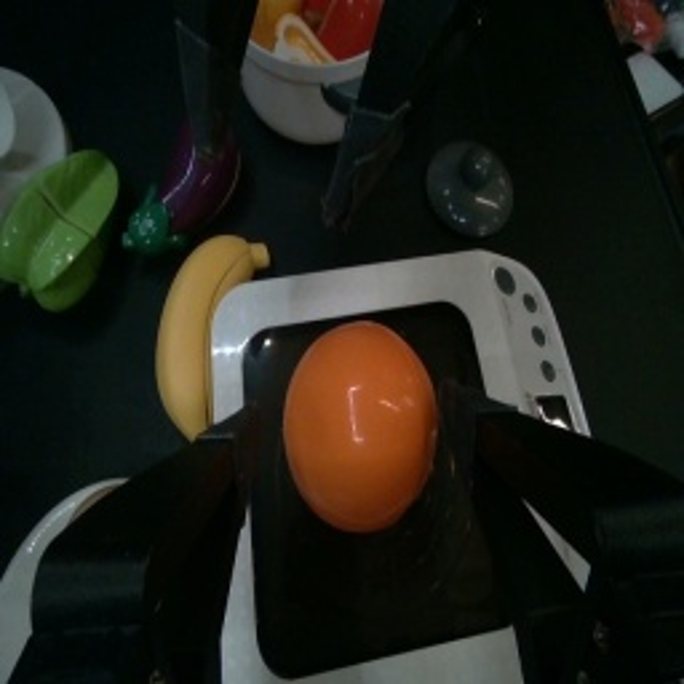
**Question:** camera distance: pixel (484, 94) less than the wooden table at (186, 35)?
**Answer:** no wooden table visible

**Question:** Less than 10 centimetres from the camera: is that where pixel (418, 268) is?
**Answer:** no

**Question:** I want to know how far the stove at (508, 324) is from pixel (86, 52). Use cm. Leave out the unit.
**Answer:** 28.0

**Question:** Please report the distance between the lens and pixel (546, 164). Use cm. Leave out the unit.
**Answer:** 25.6

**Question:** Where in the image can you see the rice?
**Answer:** not in view

